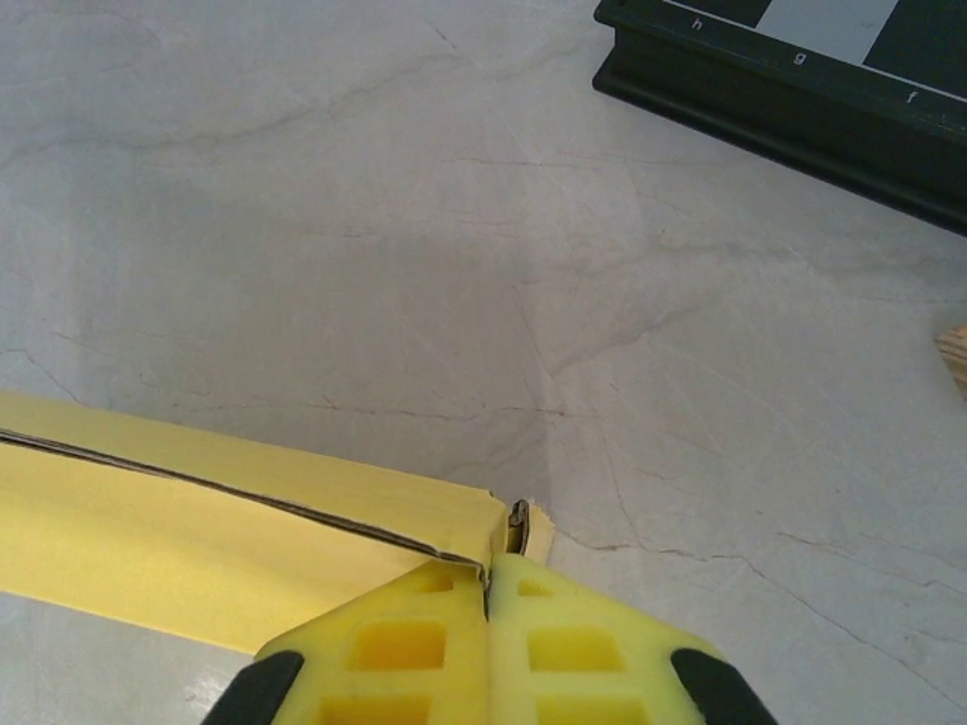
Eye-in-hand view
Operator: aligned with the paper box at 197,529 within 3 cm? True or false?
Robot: false
